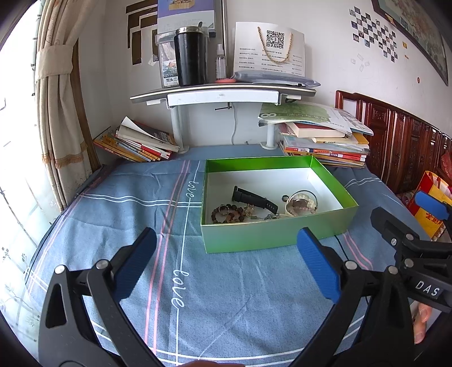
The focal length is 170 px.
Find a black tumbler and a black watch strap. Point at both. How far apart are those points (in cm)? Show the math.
Black tumbler: pixel (190, 43), depth ~ 31.2 cm
Black watch strap: pixel (240, 195), depth ~ 36.5 cm
Offset across the image ~ 37.1 cm
Depth offset = 36.5 - 31.2 = 5.3 cm
Straight-line distance = sqrt(offset across the image**2 + depth offset**2) = sqrt(37.1**2 + 5.3**2) = 37.5 cm
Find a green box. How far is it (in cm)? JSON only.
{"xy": [289, 174], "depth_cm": 43.6}
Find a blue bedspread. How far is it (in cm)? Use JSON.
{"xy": [250, 307], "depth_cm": 19.2}
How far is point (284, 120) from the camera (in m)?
0.407
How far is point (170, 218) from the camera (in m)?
0.350
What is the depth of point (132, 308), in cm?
17.8
